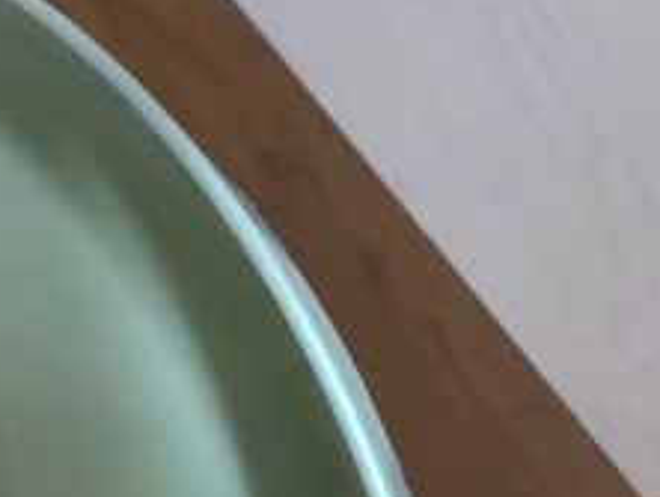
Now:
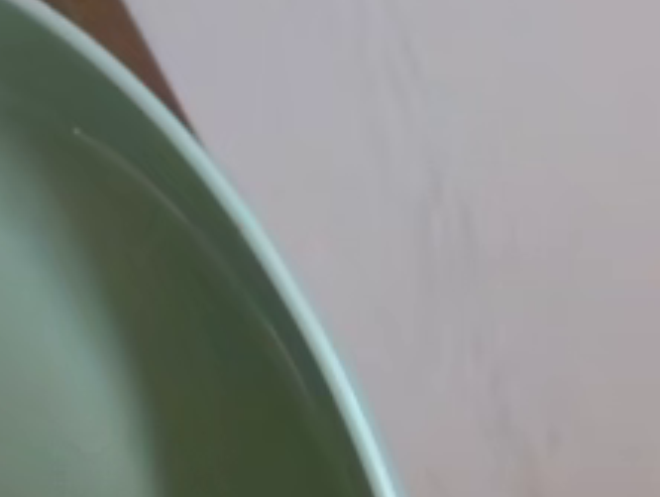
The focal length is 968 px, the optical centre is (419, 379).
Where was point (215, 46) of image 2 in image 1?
[359, 58]
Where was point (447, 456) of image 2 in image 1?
out of view
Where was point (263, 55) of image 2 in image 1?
[404, 55]
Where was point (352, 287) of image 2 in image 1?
[537, 266]
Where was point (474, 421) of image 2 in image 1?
out of view
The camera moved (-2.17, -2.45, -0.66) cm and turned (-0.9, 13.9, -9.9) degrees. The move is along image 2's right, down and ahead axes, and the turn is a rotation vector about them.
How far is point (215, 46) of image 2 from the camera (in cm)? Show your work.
Match in image 1: (359, 58)
Lens distortion: small
Without the rotation = (359, 58) rotated by (0.9, -13.9, 9.9) degrees = (177, 2)
Disparity in y = 2 - 46 = -44 px
Pixels from centre = 2 - 379 = -377 px
Depth = (focal length × move down - pixels from centre × move ahead) / disparity = (968 × (-2.45) - (-377) × (-0.66)) / (-44) = (-2371.6 - 248.82) / (-44) = -2620.42 / (-44) = 59.6 cm
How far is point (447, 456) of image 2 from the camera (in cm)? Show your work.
Match in image 1: out of view, so can't triangulate
Depth ≈ 83.3 cm
